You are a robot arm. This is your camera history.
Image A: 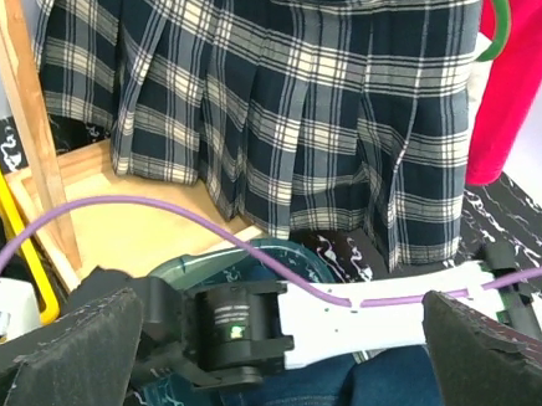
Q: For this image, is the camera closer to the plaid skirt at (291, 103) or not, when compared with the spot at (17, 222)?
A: Yes
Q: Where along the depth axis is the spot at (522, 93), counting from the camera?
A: 50.6 centimeters
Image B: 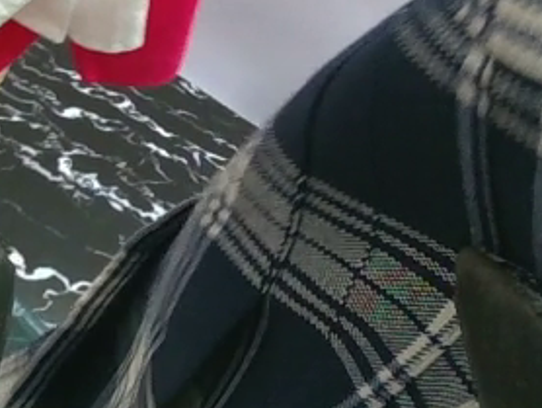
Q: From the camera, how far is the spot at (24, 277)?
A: 67.6 centimeters
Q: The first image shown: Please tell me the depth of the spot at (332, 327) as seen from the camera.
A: 37.4 centimeters
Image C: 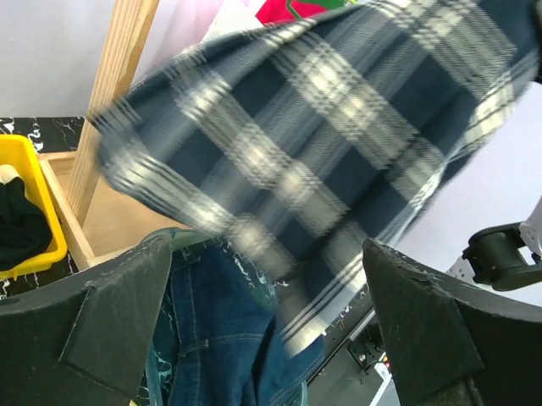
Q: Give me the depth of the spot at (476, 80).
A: 23.5 centimeters
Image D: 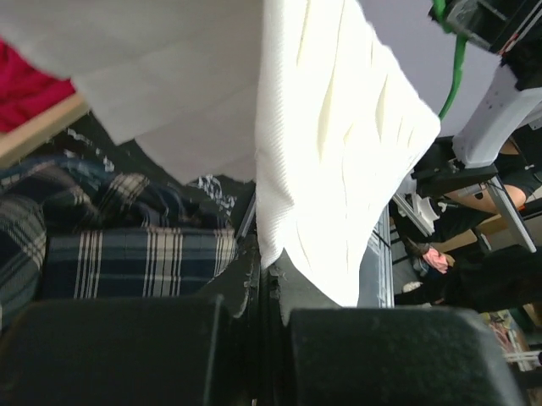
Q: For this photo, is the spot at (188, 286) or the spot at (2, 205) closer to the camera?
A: The spot at (2, 205)
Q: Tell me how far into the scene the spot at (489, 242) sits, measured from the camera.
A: 414.8 centimeters
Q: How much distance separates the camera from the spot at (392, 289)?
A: 106.7 centimeters
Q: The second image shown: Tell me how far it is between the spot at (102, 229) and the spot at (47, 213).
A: 5.8 centimeters
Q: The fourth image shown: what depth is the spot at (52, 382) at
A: 2.9 centimeters
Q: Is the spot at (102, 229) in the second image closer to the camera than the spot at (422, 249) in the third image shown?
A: Yes
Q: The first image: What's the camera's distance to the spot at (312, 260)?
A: 64.8 centimeters
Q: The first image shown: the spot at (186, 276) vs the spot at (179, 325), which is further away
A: The spot at (186, 276)
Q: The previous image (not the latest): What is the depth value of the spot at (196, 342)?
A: 50.7 centimeters
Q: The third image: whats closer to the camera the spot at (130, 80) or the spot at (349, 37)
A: The spot at (349, 37)
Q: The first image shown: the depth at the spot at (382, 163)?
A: 55.2 centimeters
